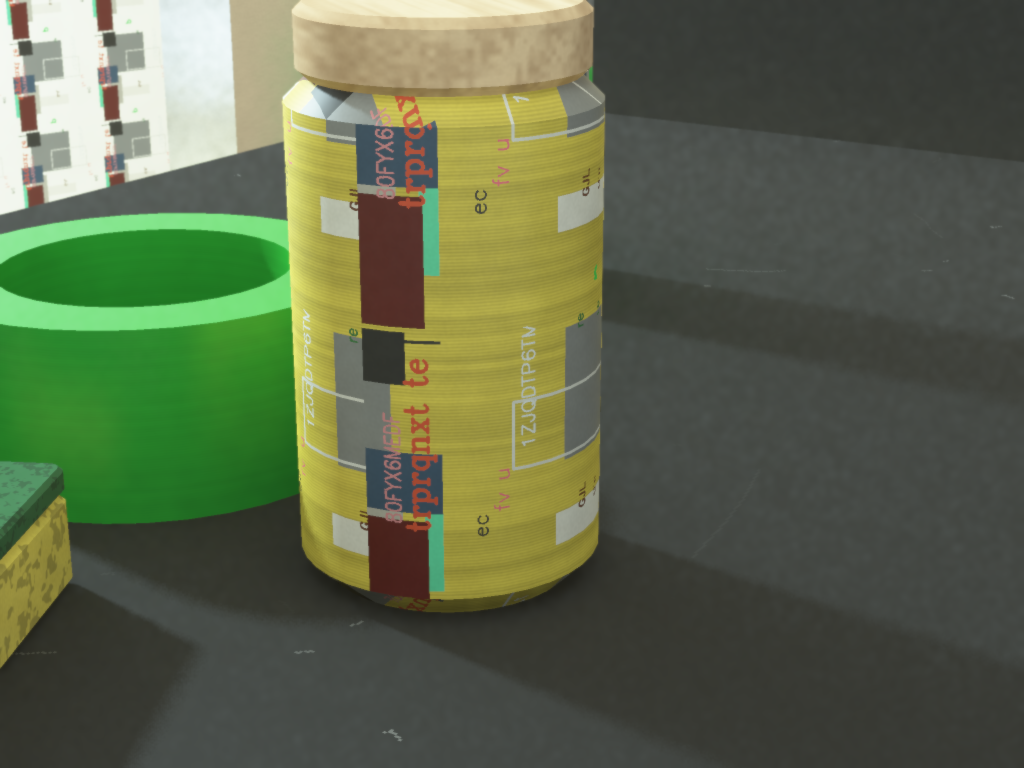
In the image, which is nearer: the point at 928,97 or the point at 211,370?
the point at 211,370

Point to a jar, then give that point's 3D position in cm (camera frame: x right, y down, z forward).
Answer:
(446, 295), at (-1.3, -1.7, 35.0)

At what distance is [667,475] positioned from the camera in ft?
1.482

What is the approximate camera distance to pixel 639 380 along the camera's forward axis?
0.521 metres

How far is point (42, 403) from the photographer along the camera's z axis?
16.36 inches

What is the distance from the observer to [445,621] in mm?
375

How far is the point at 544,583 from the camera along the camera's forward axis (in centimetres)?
37.8

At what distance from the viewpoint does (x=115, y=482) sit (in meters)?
0.420

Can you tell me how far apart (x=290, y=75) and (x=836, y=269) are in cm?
180.6

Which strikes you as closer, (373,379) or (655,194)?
(373,379)

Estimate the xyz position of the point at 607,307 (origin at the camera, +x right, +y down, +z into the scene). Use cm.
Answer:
(3.2, -2.5, 59.1)

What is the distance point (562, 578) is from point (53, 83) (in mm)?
3291

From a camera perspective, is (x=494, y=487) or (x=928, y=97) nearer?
(x=494, y=487)

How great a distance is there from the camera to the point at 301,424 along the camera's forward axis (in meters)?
0.381

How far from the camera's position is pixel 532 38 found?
0.342m

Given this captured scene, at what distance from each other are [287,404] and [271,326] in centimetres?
2.1

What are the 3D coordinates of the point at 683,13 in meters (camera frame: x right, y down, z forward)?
(0.090, -0.194, 0.936)

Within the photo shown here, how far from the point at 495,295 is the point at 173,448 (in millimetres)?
107
